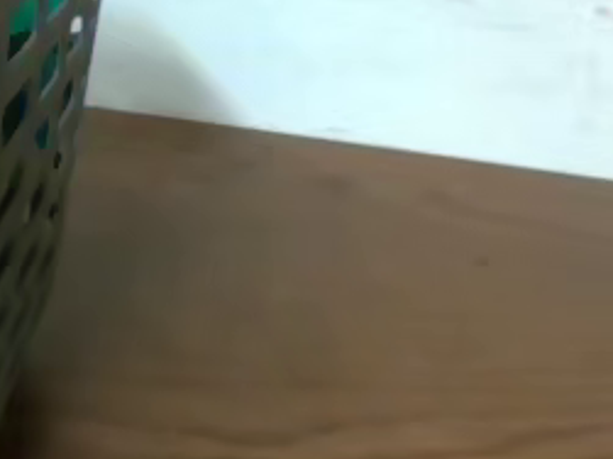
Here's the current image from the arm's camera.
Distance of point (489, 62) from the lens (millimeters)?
It's about 608 millimeters away.
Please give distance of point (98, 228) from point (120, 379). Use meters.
That's roughly 0.132 meters.
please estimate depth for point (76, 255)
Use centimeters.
Roughly 42.7 centimeters from the viewpoint.
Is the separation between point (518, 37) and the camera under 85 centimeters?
Yes.
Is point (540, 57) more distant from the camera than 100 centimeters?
No.
